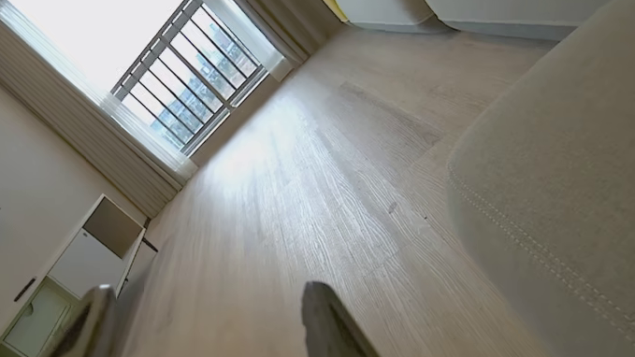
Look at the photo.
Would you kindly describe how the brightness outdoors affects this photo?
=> The daylight is so bright that part of the window area is washed out to white.
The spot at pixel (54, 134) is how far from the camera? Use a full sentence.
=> Along the camera's viewing axis, the spot at pixel (54, 134) is 3.30m out.
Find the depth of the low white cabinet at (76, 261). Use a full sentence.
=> From the viewpoint of this photo, the low white cabinet at (76, 261) is 1.92m away.
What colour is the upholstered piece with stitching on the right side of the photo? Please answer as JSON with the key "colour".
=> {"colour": "grey"}
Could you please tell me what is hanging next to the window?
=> Curtains
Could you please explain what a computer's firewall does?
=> A firewall monitors network traffic and blocks connections that its rules do not allow.
